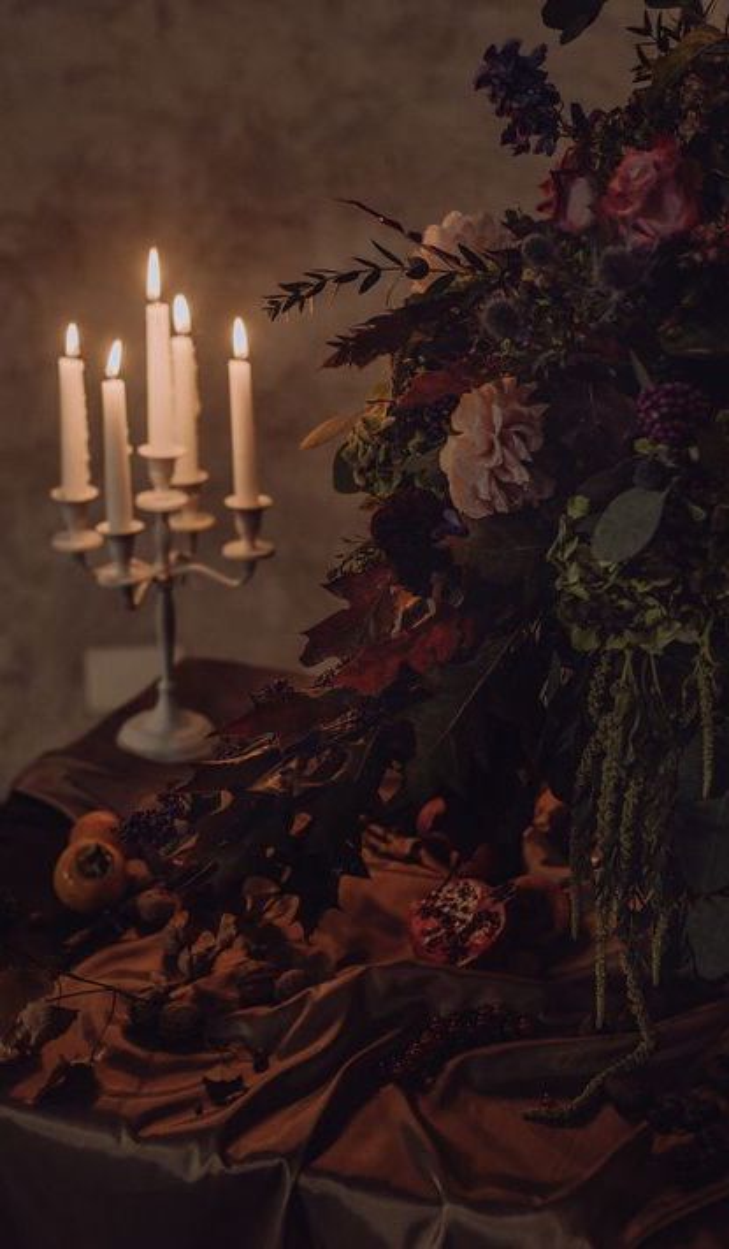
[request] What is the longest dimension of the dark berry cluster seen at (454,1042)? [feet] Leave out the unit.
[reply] 0.3
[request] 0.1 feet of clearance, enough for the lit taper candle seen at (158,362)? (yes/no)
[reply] yes
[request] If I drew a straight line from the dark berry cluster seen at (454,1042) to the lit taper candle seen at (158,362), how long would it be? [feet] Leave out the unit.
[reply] 2.8
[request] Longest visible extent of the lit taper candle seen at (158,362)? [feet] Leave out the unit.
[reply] 0.6
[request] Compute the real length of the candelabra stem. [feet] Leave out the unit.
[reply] 0.7
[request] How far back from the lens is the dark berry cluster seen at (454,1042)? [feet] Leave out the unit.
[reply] 4.8
